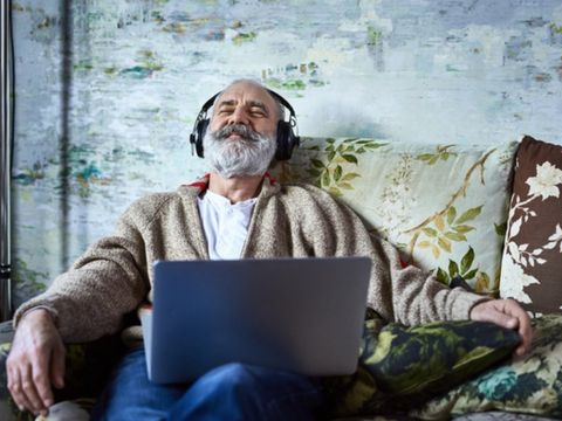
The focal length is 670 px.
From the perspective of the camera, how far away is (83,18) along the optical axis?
92.9 inches

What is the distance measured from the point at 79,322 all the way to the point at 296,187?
679mm

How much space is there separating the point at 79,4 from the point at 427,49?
4.02 ft

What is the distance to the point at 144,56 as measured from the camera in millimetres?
2282

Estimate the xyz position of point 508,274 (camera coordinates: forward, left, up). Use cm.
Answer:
(155, -54, -15)

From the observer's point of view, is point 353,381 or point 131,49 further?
point 131,49

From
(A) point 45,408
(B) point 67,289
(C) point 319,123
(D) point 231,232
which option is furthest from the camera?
(C) point 319,123

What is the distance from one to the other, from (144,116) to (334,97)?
673mm

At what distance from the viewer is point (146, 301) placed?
5.23ft

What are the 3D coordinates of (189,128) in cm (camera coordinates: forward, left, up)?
(226, 31, 28)

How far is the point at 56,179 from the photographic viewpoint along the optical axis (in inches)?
96.4

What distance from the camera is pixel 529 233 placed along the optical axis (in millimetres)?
1531

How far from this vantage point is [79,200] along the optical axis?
7.98ft

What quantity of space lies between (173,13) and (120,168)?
56 cm

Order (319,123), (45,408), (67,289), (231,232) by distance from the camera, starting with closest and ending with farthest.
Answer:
(45,408)
(67,289)
(231,232)
(319,123)

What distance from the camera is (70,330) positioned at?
1.29m

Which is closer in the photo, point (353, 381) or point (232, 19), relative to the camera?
point (353, 381)

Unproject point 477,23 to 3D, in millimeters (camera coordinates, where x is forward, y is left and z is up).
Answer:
(1881, -558, 532)

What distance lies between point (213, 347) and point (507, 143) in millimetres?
1021

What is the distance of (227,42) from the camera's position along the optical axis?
218 centimetres

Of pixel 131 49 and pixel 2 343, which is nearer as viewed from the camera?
pixel 2 343

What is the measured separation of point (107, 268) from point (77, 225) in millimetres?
987

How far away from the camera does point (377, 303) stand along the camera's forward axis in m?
1.54
